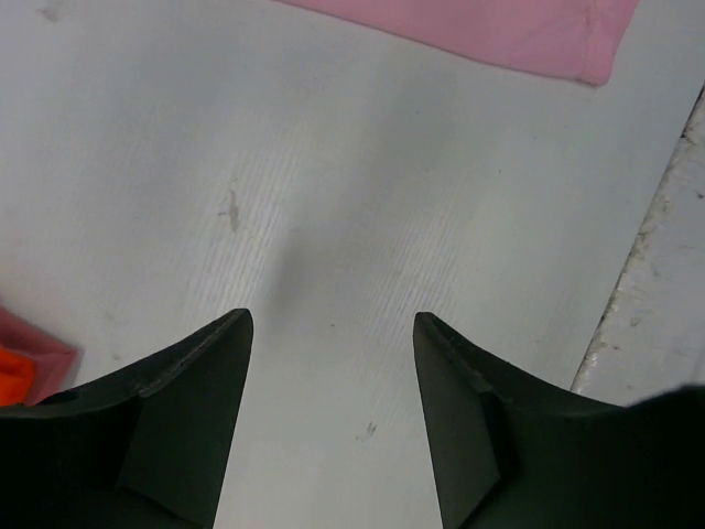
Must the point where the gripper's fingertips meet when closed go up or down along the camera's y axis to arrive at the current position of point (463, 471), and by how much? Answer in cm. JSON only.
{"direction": "down", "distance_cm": 2.5}

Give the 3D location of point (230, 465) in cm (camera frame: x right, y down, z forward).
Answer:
(-8.7, 14.4, 31.7)

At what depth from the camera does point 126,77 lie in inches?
11.07

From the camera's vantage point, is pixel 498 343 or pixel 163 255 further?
pixel 498 343

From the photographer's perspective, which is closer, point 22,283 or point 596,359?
point 22,283

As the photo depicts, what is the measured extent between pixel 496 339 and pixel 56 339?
315 millimetres

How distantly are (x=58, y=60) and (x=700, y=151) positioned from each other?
461mm

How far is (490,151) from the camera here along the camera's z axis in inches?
12.10

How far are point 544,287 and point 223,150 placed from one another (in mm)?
254

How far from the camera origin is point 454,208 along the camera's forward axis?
30.9cm

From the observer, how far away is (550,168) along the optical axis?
1.026 feet

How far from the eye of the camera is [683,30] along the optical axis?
31.3 centimetres

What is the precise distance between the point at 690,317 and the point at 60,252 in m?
0.472

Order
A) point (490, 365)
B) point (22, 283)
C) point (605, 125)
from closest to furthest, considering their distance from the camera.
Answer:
point (490, 365) < point (22, 283) < point (605, 125)

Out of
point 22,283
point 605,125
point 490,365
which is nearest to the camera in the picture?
point 490,365

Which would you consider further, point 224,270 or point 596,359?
point 596,359

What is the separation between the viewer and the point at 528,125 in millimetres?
308

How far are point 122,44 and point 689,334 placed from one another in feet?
1.535

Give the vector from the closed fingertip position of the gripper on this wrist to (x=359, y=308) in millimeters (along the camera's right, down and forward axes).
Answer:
(14, 9, 162)

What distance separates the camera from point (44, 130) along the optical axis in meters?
0.280

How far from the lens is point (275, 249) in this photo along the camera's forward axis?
0.992 feet

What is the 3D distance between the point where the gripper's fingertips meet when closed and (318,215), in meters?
0.163

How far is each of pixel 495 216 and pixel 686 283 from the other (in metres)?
0.168

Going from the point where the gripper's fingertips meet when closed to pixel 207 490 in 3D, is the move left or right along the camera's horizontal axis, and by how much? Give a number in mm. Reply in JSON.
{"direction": "left", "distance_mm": 30}

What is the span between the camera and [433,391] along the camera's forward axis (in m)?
0.120

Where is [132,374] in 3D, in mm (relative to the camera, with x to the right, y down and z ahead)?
(-45, 21, 89)

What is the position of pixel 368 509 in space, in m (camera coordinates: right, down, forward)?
(0.016, 0.185, 0.331)
